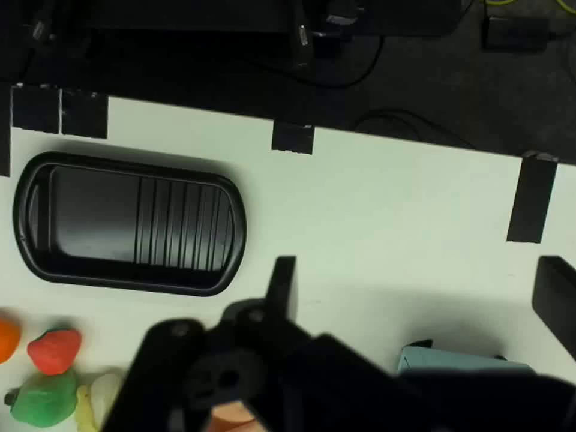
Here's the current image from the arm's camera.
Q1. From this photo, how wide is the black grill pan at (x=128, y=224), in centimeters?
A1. About 15.0 centimeters.

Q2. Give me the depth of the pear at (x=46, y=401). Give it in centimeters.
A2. Around 52.5 centimeters.

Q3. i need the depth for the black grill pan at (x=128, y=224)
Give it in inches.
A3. Roughly 21.1 inches from the viewpoint.

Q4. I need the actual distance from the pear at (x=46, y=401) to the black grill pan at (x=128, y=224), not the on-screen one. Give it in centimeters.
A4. Just about 23.1 centimeters.

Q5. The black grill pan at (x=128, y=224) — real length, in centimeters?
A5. Somewhere around 25.8 centimeters.

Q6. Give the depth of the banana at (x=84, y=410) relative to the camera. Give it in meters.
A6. 0.544 meters from the camera.

